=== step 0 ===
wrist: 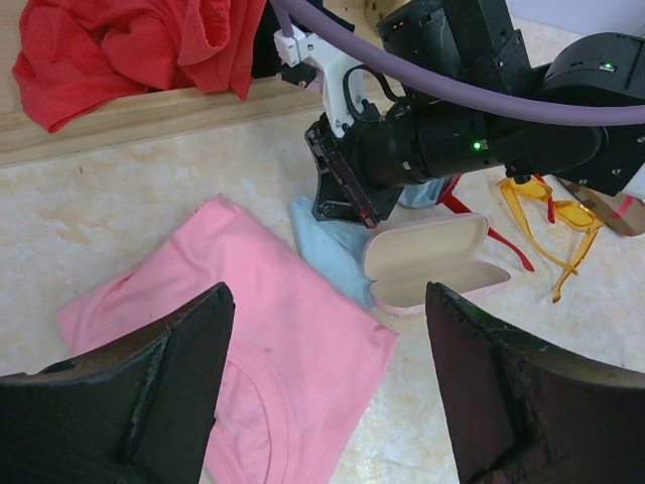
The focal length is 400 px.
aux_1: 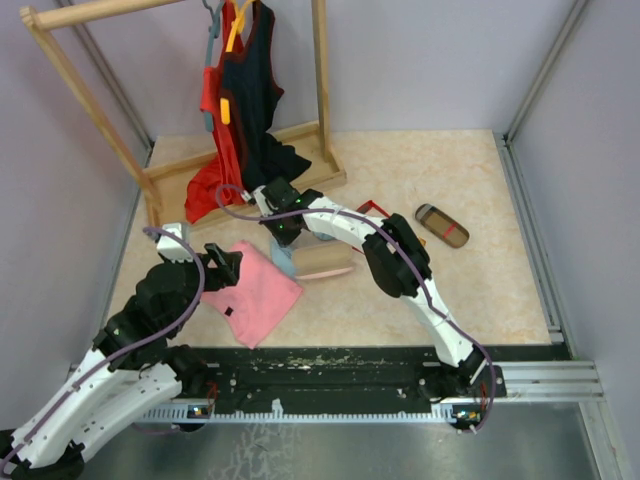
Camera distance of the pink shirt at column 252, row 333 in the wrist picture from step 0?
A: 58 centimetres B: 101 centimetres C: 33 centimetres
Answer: C: 33 centimetres
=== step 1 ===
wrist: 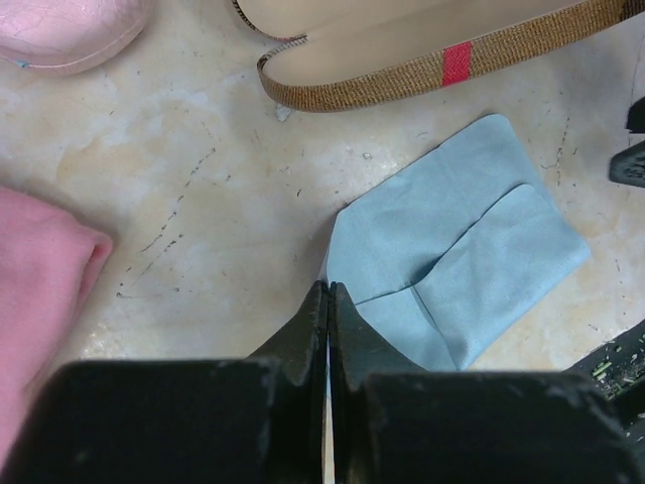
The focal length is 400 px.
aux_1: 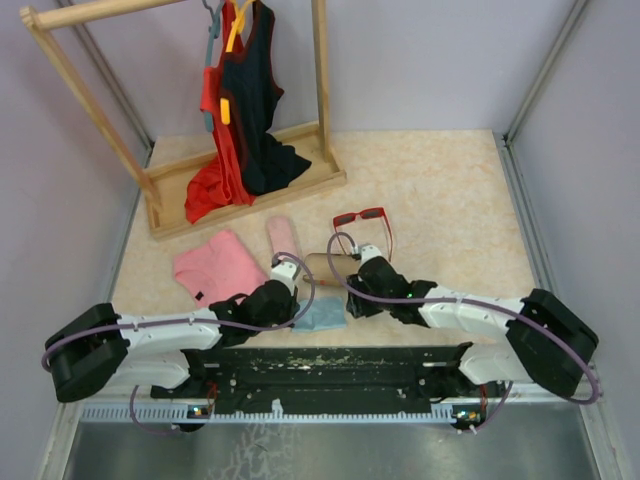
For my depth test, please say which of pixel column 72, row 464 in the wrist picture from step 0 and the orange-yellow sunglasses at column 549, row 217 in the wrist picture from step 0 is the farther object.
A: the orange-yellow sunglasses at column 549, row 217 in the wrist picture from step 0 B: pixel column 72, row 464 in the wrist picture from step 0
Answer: A: the orange-yellow sunglasses at column 549, row 217 in the wrist picture from step 0
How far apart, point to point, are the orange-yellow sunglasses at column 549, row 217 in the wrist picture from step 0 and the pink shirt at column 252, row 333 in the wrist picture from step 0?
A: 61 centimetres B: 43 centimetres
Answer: B: 43 centimetres
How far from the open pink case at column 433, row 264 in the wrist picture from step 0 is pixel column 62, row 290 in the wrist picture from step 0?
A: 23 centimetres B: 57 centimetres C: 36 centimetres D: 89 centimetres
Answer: C: 36 centimetres
